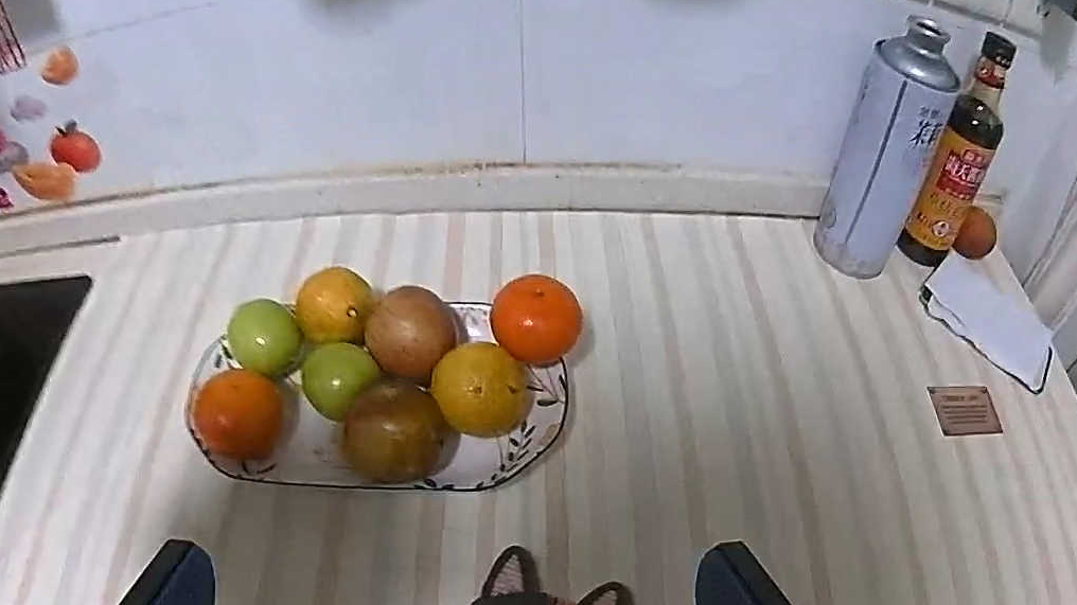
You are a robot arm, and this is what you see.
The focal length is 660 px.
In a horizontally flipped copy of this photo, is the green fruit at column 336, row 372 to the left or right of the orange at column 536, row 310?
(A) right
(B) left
(A)
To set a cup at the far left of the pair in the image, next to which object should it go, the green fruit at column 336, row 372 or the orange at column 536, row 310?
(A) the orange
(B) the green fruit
(B)
